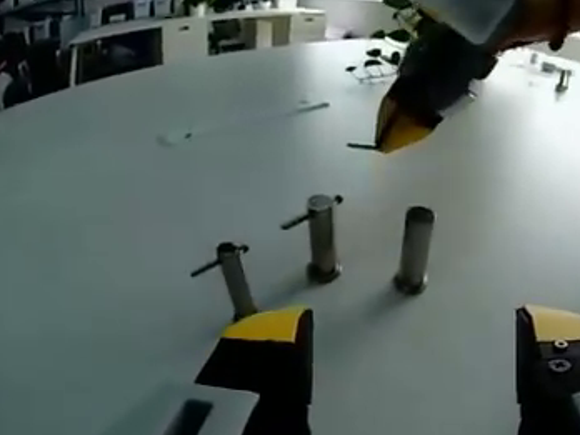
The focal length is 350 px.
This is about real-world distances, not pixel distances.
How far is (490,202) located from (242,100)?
46.8 centimetres

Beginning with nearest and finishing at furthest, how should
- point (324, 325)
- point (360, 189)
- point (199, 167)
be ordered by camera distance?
point (324, 325), point (360, 189), point (199, 167)

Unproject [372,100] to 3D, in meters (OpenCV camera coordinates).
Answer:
(0.147, -0.214, 0.609)

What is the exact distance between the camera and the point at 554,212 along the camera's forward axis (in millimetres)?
301

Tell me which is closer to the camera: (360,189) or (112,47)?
(360,189)

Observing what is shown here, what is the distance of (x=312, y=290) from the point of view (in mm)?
260

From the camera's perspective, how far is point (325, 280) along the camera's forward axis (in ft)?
0.88

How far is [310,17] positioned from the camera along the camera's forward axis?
3071 millimetres

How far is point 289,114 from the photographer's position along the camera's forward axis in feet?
1.83

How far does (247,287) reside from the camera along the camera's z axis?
0.22 meters

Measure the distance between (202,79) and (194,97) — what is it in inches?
5.80

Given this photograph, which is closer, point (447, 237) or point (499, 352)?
point (499, 352)

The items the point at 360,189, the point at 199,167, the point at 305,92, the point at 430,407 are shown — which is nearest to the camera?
the point at 430,407

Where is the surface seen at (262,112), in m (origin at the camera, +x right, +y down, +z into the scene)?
(-0.051, -0.170, 0.570)

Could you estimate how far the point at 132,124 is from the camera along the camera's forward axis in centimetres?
55.4

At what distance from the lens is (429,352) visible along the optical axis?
20.4cm

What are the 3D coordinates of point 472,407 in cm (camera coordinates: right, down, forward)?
(9.4, 11.7, 16.6)

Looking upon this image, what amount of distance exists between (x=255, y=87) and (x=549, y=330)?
0.71m

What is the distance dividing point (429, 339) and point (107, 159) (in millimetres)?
451

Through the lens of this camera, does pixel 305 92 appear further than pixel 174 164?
Yes

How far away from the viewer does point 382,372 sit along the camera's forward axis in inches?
7.79

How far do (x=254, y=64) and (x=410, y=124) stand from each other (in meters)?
0.73

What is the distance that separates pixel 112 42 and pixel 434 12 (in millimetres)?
4970
